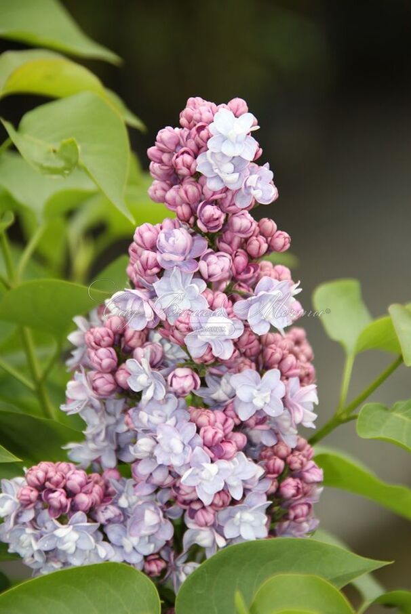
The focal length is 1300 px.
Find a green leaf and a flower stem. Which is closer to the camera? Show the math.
Green leaf: pixel (342, 311), depth: about 58.2 cm
Flower stem: pixel (354, 404), depth: about 51.9 cm
Comparison: 51.9 < 58.2
Closer: flower stem
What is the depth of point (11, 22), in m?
0.643
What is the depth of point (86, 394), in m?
0.470
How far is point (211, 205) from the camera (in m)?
0.446
